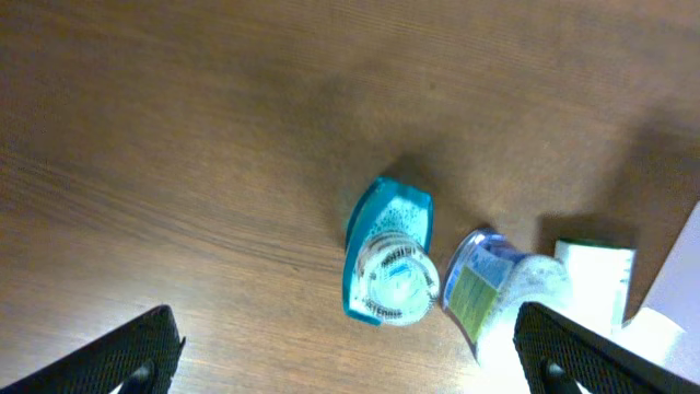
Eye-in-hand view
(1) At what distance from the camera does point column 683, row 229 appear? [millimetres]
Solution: ~307 mm
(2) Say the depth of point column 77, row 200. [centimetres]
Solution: ~30.6 cm
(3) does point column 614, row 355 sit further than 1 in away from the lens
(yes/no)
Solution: yes
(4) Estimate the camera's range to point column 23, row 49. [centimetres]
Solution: ~29.6 cm
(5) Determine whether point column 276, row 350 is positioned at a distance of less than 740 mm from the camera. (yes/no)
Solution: yes
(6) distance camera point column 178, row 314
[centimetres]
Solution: ~31.5 cm
